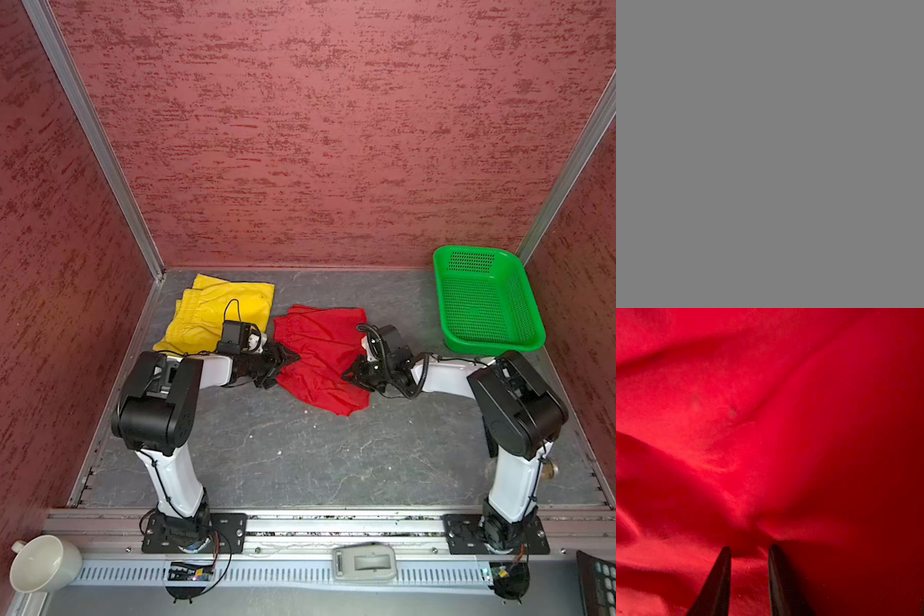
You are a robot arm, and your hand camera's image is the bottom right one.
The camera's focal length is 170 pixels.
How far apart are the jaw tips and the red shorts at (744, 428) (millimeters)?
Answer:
The fingertips are 65 mm from the red shorts at (744, 428).
